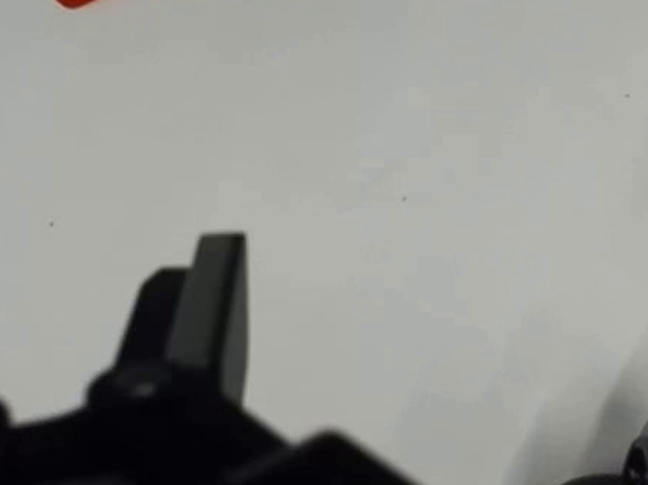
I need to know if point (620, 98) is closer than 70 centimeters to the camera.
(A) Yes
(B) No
A
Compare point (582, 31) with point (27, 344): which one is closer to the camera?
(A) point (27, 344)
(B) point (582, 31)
B
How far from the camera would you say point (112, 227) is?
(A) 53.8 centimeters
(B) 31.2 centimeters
A
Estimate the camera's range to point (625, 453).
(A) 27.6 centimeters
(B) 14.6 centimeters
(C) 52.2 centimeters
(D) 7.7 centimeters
C
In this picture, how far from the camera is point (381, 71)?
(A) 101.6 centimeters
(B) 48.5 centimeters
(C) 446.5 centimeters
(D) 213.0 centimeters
B
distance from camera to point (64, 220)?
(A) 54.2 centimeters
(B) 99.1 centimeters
A
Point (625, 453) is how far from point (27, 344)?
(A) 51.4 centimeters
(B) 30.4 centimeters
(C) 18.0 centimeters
B
